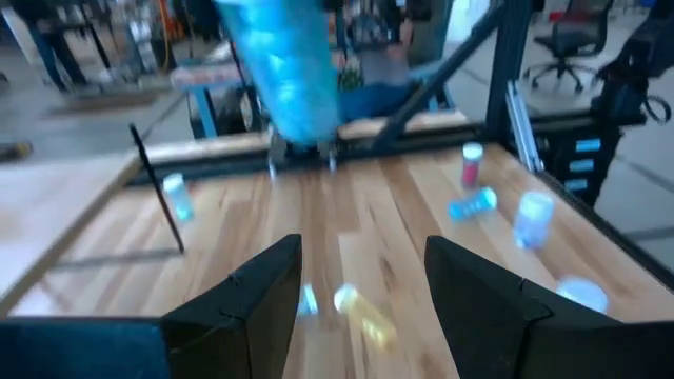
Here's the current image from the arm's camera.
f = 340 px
The light blue bottle near 480,203 appears at a camera distance of 46 cm.
The white cap near 474,151 appears at a camera distance of 49 cm.
To line the gripper up with the white cap near 474,151, it needs to move 18 cm right.
Relative to the jaws, the side-to-side position of the light blue bottle near 480,203 is 18 cm right.
